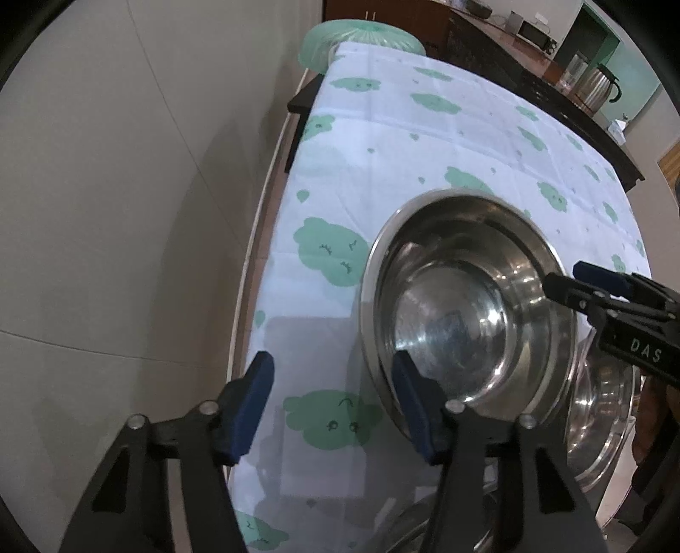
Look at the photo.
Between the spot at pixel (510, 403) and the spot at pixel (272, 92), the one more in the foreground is the spot at pixel (510, 403).
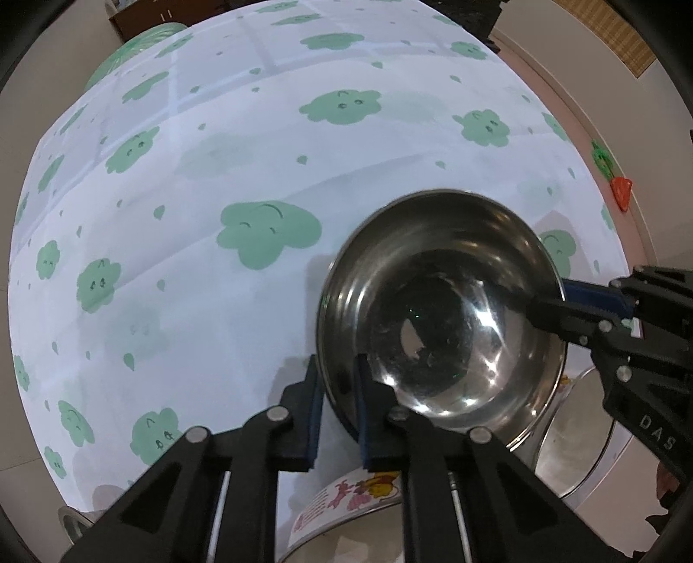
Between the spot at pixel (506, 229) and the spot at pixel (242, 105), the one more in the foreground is the spot at pixel (506, 229).
